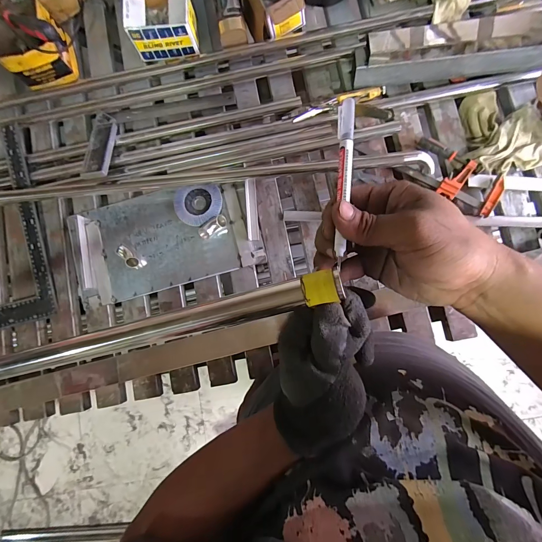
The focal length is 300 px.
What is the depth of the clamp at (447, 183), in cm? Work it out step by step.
Opposite edges: (415, 143), (503, 191)
True size ≈ 18.8 cm
Apparent size = √((503 - 415)² + (191 - 143)²) = 100 px
Depth = focal length × true size / apparent size = 300 × 18.8 / 100 = 56.4 cm
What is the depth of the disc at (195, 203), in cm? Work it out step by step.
Opposite edges: (173, 204), (222, 204)
True size ≈ 9.9 cm
Apparent size = 222 - 173 = 49 px
Depth = focal length × true size / apparent size = 300 × 9.9 / 49 = 60.6 cm
